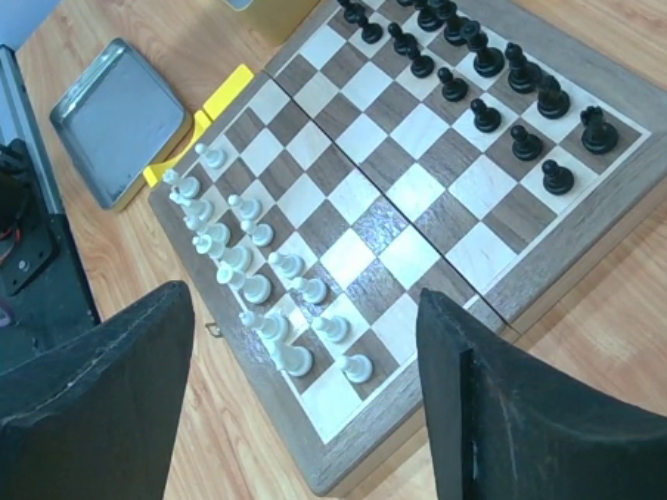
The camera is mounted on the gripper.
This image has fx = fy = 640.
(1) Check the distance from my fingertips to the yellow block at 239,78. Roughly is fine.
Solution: 40 centimeters
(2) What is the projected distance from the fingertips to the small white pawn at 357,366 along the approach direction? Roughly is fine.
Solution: 9 centimeters
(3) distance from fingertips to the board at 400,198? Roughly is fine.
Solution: 25 centimeters
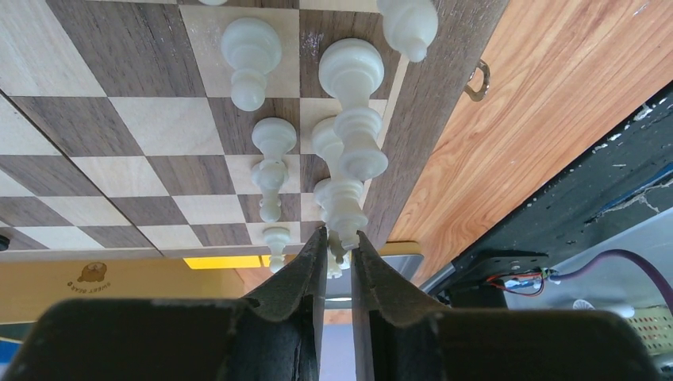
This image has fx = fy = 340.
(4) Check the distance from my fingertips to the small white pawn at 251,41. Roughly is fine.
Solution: 9 centimeters
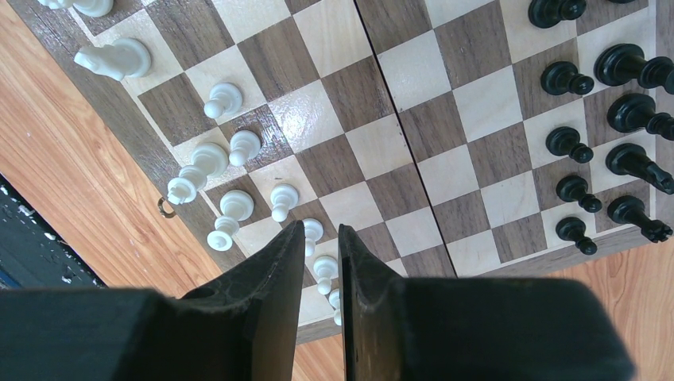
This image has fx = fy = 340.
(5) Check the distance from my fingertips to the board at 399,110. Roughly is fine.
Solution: 7 centimeters
